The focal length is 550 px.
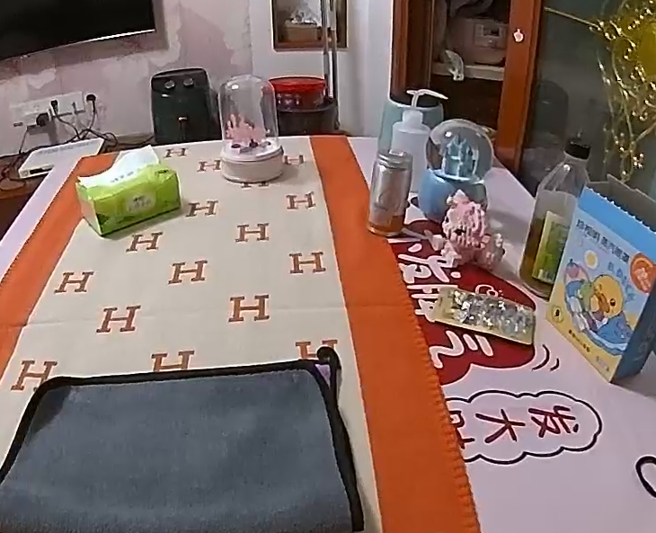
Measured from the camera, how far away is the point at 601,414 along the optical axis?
0.499 metres

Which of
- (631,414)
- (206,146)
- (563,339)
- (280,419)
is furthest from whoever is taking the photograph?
(206,146)

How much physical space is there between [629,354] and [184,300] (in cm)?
50.0

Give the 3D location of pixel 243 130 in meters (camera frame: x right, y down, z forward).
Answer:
(-0.131, -0.227, 0.886)

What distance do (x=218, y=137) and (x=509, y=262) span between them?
1638mm

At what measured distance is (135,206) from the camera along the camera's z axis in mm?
765

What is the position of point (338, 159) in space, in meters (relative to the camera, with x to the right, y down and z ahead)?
(0.021, -0.196, 0.994)

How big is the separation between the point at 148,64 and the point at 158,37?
12.5 centimetres

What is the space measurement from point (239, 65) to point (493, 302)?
1.855m

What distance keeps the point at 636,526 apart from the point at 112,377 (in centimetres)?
51.2

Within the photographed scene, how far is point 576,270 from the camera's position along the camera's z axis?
22.35 inches

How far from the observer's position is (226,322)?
58.9cm

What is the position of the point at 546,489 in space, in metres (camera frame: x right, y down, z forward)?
(0.194, 0.180, 0.421)

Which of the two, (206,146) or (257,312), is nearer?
(257,312)

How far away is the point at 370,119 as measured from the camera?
2210 mm

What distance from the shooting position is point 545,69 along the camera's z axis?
891 mm

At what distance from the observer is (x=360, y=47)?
2.084 meters

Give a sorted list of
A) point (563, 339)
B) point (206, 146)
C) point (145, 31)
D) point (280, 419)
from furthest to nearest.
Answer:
point (145, 31)
point (206, 146)
point (563, 339)
point (280, 419)

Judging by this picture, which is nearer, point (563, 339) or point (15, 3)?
point (563, 339)

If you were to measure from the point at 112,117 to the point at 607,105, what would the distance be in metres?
2.001

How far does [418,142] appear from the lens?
844mm

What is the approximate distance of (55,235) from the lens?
0.758 meters

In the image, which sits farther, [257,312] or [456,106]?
[456,106]
